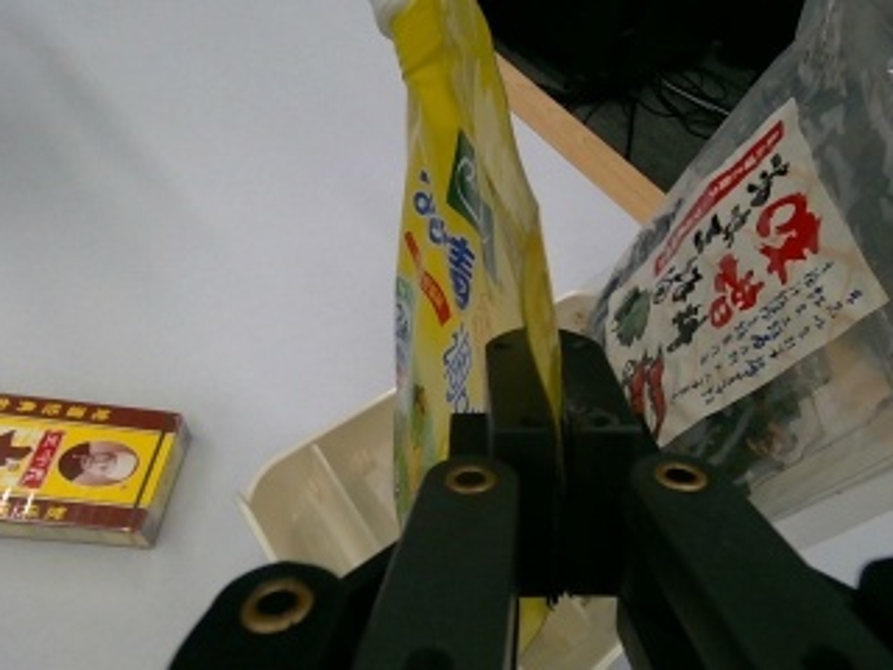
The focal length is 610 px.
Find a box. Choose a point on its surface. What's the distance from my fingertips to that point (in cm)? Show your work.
Where the fingertips would meet: pixel (535, 370), depth ≈ 11.2 cm
Box: pixel (46, 467), depth ≈ 26.7 cm
Forward = object depth - fingertip depth = 26.7 - 11.2 = 15.5 cm
Right of the fingertips ≈ -20.5 cm
Down from the fingertips ≈ 5.2 cm
Distance = √(forward² + right² + down²) = √(15.5² + (-20.5)² + 5.2²) = 26.2 cm
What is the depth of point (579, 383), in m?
0.091
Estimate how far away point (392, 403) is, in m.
0.292
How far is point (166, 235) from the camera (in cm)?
38.1
